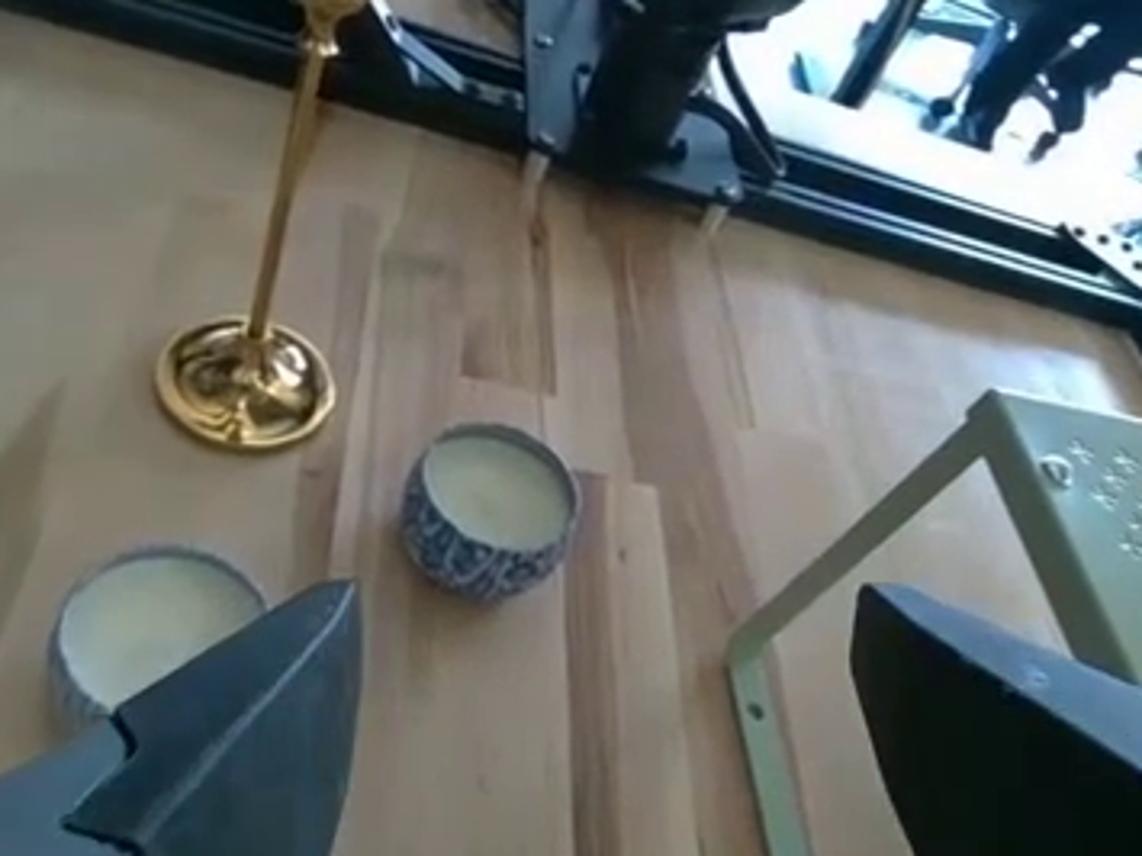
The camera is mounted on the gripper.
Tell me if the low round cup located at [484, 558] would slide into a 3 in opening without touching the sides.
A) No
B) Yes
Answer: B) Yes
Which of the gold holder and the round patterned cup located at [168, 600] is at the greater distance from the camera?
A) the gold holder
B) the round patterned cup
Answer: A) the gold holder
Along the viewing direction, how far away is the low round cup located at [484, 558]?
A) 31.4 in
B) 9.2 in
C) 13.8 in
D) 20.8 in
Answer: C) 13.8 in
